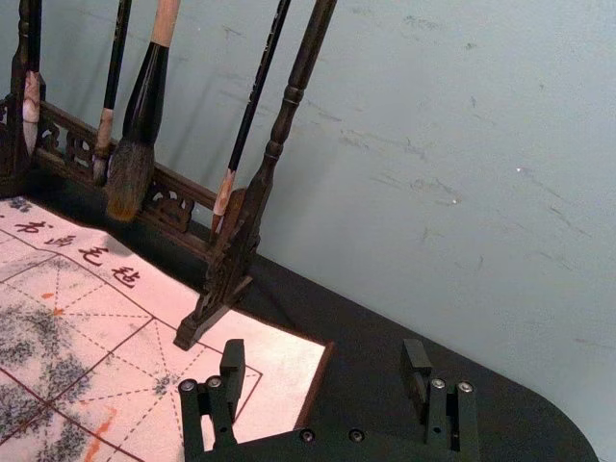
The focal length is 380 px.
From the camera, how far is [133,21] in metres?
0.411

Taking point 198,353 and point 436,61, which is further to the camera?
point 436,61

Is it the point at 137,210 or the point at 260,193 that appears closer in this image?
the point at 260,193

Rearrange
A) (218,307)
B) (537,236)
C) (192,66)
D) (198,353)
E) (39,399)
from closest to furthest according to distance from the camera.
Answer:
(39,399) → (198,353) → (218,307) → (537,236) → (192,66)

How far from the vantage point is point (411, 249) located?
40.4cm

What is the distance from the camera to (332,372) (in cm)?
32.5

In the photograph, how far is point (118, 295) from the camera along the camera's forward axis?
310mm

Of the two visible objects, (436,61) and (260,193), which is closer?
(260,193)

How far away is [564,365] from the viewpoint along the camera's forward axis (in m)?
0.401

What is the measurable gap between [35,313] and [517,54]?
0.430 metres

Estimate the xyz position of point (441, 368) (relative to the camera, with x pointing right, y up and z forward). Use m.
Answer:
(0.141, -0.142, 0.390)

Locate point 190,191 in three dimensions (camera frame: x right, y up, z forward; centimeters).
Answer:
(-9.3, 3.2, 30.7)

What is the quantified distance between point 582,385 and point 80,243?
53.0cm

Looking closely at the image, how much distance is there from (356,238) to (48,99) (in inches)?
16.61

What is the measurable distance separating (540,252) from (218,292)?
1.013 ft

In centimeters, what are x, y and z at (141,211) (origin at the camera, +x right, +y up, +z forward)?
(-14.2, 1.7, 32.8)

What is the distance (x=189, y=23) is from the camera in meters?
0.390

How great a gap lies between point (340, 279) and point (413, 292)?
82 mm

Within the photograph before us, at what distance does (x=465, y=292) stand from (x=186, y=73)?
382 mm

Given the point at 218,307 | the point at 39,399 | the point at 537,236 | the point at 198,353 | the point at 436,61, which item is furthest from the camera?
the point at 537,236

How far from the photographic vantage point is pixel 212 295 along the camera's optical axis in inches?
11.73

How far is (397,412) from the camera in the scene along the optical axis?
316 millimetres

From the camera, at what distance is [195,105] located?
419 millimetres
